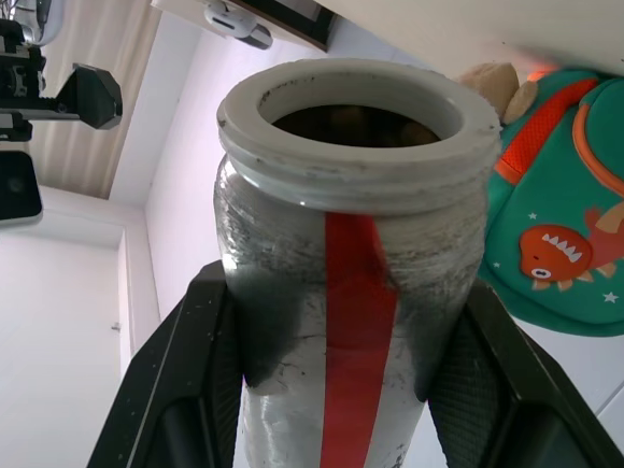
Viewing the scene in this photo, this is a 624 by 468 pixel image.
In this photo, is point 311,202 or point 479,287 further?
point 479,287

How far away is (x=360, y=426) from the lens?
3.10 inches

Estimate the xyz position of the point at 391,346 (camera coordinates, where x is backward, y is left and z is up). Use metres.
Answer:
(-0.066, -0.012, -0.018)

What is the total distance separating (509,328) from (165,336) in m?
0.055

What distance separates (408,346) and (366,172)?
0.101 ft

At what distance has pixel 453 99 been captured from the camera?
0.217 feet

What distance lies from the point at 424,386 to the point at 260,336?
1.28 inches

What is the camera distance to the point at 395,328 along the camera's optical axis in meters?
0.064

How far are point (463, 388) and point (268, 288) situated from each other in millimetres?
37

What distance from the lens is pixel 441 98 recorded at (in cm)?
6.7

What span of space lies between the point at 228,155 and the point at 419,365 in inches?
1.84

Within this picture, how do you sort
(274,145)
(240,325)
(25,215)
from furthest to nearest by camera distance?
(25,215) → (240,325) → (274,145)

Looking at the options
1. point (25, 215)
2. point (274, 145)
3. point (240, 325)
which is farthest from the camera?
point (25, 215)

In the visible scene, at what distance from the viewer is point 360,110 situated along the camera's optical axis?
2.89 inches

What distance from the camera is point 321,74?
0.226 feet

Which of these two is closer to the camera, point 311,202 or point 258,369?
point 311,202

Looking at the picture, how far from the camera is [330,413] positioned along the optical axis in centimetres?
7.6

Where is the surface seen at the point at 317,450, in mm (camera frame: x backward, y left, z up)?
(-83, -1, -43)

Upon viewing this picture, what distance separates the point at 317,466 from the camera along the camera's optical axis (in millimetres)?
87

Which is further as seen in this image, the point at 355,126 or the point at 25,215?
the point at 25,215

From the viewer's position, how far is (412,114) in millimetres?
71

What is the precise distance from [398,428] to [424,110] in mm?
61

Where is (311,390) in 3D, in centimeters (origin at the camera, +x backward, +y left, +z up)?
(-7.3, 0.0, -2.7)
